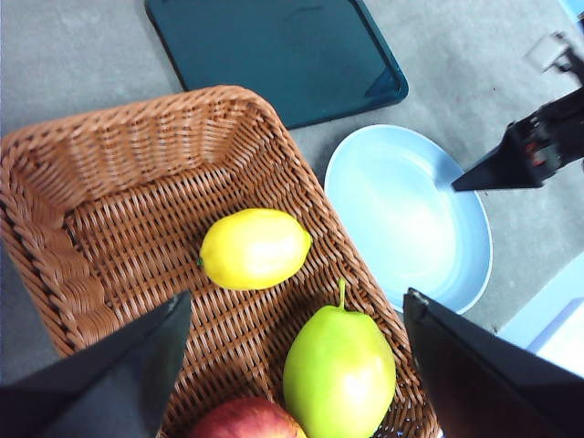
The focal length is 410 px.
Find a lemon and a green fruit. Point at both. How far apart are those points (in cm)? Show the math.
Lemon: pixel (255, 247), depth ≈ 27.4 cm
Green fruit: pixel (339, 373), depth ≈ 26.1 cm
Gap in the image plane ≈ 9.5 cm
Depth gap = 27.4 − 26.1 = 1.3 cm
Distance = √(gap in the image plane² + depth gap²) = √(9.5² + 1.3²) = 9.6 cm
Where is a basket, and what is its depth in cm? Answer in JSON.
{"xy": [119, 155], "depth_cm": 28.7}
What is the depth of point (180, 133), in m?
0.307
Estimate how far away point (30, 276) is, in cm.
21.6
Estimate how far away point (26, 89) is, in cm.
31.1
